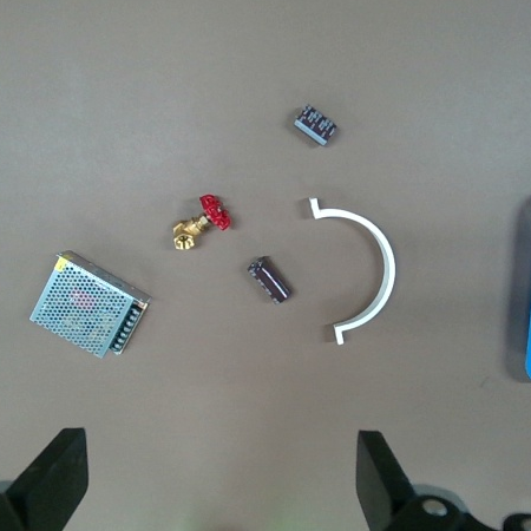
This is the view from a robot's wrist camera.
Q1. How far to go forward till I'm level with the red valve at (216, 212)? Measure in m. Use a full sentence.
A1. The forward distance from the fingertips along the gripper's pointing direction to the red valve at (216, 212) is 0.409 meters.

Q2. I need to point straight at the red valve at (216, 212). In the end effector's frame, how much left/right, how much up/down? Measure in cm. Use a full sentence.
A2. To line the gripper up with the red valve at (216, 212) in its own frame, it should move 3.2 centimeters to the left and 11.2 centimeters up.

